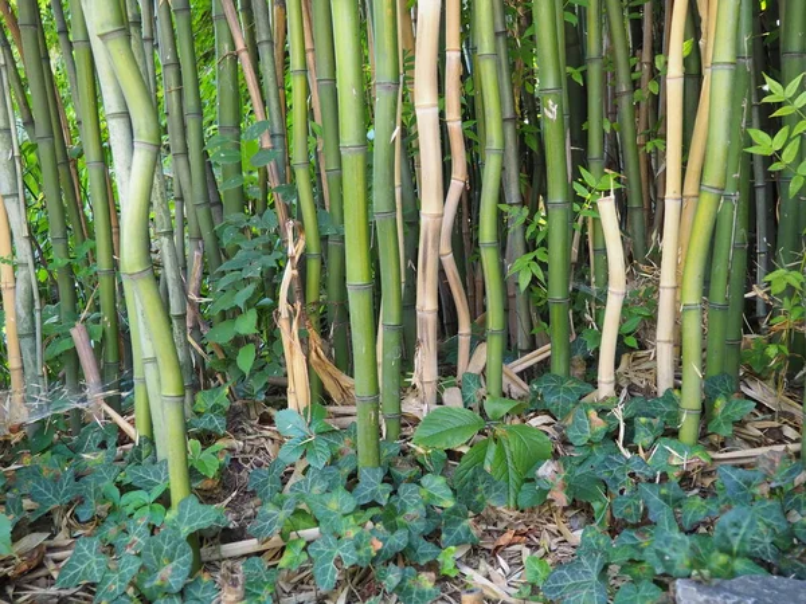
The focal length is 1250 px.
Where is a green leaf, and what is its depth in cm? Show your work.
Position in the image: (448, 427)
Opposite edges: (413, 438), (482, 420)
Size in pixels = √((482 - 413)² + (438 - 420)²) = 71 px
Actual size ≈ 11.5 cm
Distance from the camera = focal length × actual size / size in pixels = 1250 × 11.5 / 71 = 202.5 cm
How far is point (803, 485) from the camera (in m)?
1.878
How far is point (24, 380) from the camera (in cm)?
225.6
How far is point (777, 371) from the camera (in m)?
2.184
